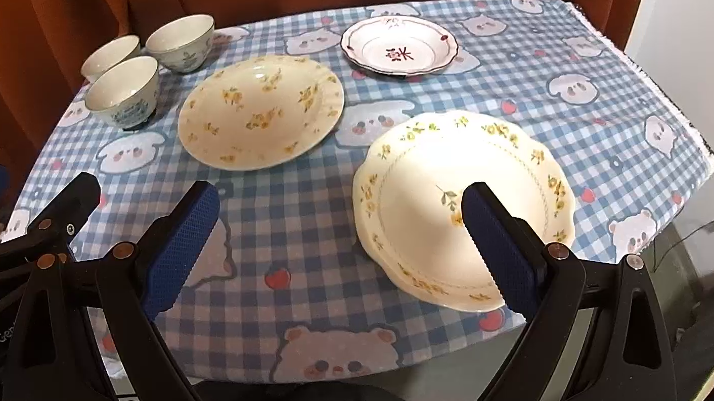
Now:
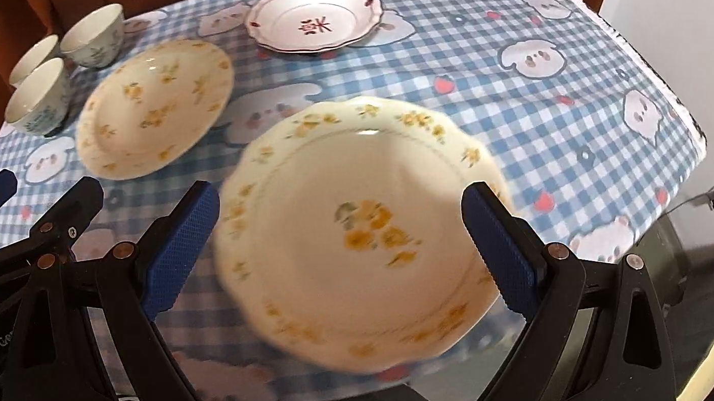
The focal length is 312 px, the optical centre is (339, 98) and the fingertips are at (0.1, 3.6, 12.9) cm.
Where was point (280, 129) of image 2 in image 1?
[396, 133]
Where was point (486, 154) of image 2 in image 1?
[549, 155]
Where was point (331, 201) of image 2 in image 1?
[438, 189]
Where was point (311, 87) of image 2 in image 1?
[405, 103]
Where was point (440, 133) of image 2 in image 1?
[514, 139]
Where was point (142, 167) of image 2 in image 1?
[266, 160]
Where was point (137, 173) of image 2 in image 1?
[261, 165]
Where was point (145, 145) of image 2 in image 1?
[257, 142]
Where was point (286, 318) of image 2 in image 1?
[417, 277]
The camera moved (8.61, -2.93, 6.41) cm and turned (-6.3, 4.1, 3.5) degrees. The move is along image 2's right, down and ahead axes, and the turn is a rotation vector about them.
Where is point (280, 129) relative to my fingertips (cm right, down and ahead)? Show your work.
In image 1: (396, 133)
Lens distortion: small
Corrected for the turn = (396, 133) rotated by (6.3, -4.1, -3.5) degrees = (374, 96)
Shift in x = 374 - 280 = 94 px
Pixels from centre = 374 - 339 = 35 px
Depth = (focal length * move right - pixels from centre * move ahead) / shift = (312 * 8.61 - 35 * 6.41) / 94 = (2686.32 - 224.35) / 94 = 2461.97 / 94 = 26.2 cm
Right of the camera ≈ -5.1 cm
Down from the camera ≈ 2.7 cm
Offset = (right, down, depth) - fingertips = (-5.1, 2.7, 26.2) - (0.1, 3.6, 12.9) = (-5.2, -0.9, 13.3) cm
Between the fingers? no
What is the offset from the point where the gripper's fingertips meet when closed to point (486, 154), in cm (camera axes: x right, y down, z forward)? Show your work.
In image 1: (549, 155)
Lens distortion: too large to triangulate
Depth ≈ 22.5 cm
Right of the camera ≈ 11.6 cm
Down from the camera ≈ 4.4 cm
Offset = (right, down, depth) - fingertips = (11.6, 4.4, 22.5) - (0.1, 3.6, 12.9) = (11.5, 0.8, 9.6) cm
Between the fingers? no
